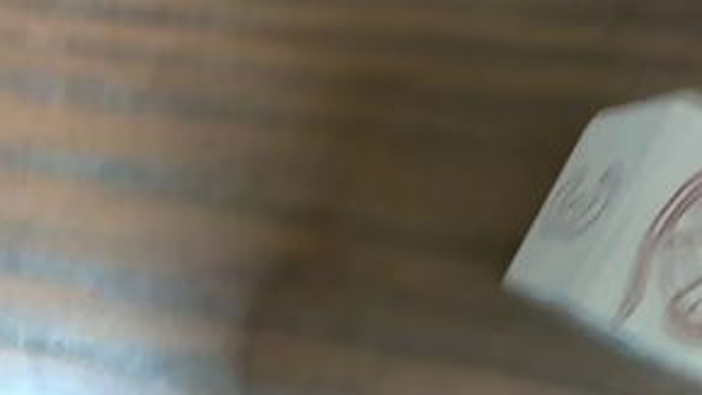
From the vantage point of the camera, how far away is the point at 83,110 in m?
0.125

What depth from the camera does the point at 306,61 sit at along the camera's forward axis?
129 millimetres

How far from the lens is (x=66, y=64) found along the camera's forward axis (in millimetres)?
125

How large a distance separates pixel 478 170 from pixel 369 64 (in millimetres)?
25

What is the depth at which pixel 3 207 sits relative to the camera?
0.124 m

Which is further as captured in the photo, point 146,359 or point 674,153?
point 146,359

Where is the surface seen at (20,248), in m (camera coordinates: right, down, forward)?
(-0.055, 0.008, 0.124)

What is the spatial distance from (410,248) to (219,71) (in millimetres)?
42

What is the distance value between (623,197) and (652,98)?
36mm

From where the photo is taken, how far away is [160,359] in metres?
0.126

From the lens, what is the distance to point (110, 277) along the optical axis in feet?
0.412

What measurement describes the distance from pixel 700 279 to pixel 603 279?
1.2 cm

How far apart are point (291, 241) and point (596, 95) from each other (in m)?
0.054

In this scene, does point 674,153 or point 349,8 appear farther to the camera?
point 349,8

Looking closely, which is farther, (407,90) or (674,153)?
(407,90)

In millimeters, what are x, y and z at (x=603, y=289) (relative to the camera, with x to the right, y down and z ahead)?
(32, 12, 104)

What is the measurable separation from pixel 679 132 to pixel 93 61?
0.282ft

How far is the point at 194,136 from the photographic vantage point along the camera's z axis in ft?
0.417

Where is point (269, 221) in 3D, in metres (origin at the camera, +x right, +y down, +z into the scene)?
(-0.014, 0.004, 0.128)

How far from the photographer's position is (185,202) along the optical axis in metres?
0.127

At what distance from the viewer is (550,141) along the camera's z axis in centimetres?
13.3
